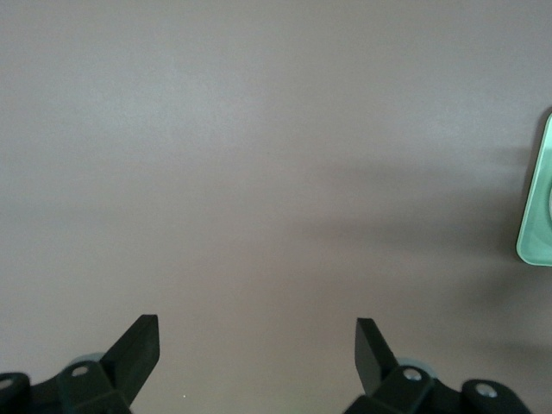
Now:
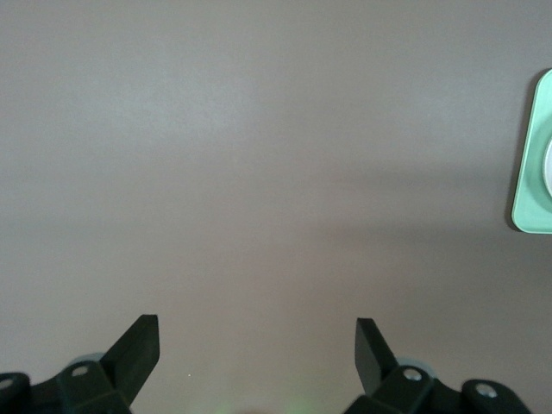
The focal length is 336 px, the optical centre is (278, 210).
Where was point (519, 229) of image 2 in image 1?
[522, 260]
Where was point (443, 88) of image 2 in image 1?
[456, 118]
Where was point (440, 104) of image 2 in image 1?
[452, 134]
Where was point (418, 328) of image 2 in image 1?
[419, 354]
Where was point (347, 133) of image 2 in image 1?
[357, 158]
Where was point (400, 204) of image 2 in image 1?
[407, 232]
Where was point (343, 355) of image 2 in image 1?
[343, 380]
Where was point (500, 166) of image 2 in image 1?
[508, 197]
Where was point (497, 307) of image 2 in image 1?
[498, 336]
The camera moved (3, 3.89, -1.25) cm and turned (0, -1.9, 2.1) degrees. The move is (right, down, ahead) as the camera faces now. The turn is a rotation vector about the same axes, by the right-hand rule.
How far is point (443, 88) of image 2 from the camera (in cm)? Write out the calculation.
Match in image 1: (456, 118)
Lens distortion: small
Without the rotation = (456, 118) rotated by (0, 1.9, -2.1) degrees = (467, 110)
Parallax in x = 467 - 443 = 24 px
Pixels from centre = 467 - 278 = 189 px
Depth = (focal length * move right - pixels from centre * move ahead) / parallax = (336 * 3 - 189 * (-1.25)) / 24 = (1008 - (-236.25)) / 24 = 1244.25 / 24 = 51.8 cm
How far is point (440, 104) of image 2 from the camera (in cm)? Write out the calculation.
Match in image 1: (452, 134)
Lens distortion: small
Without the rotation = (452, 134) rotated by (0, 1.9, -2.1) degrees = (463, 126)
Parallax in x = 463 - 440 = 23 px
Pixels from centre = 463 - 278 = 185 px
Depth = (focal length * move right - pixels from centre * move ahead) / parallax = (336 * 3 - 185 * (-1.25)) / 23 = (1008 - (-231.25)) / 23 = 1239.25 / 23 = 53.9 cm
